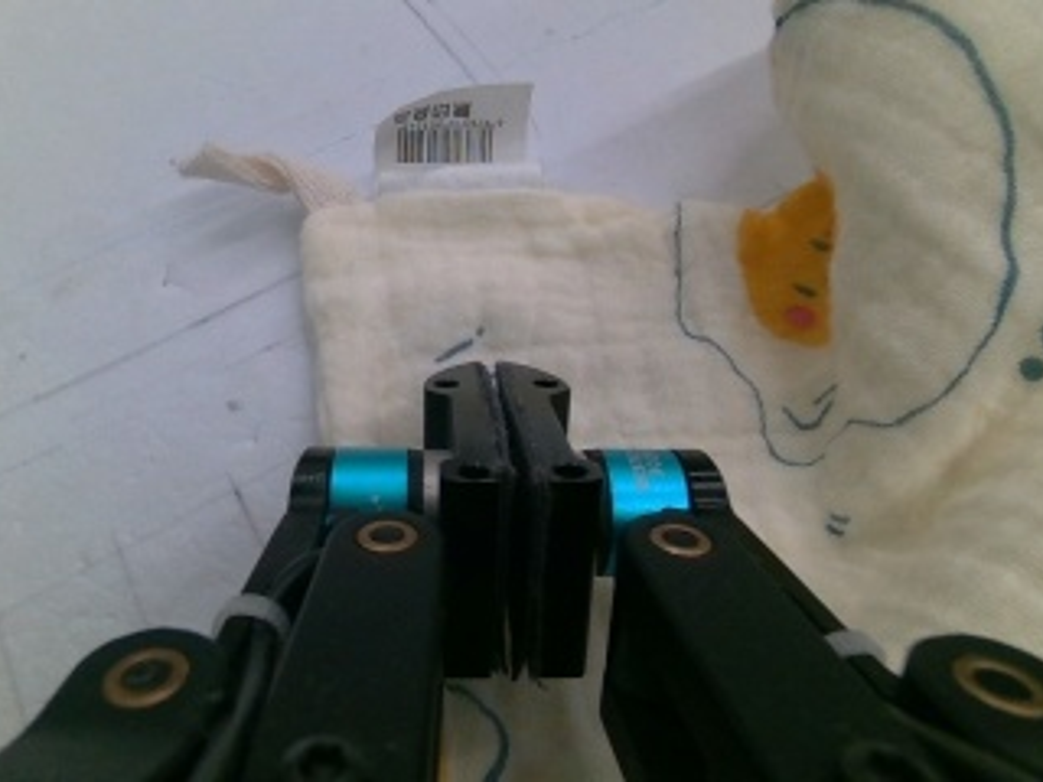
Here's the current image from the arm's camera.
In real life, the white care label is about 1.2 inches long.
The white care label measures 0.5 inches across.
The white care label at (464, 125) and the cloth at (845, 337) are 3.0 inches apart.
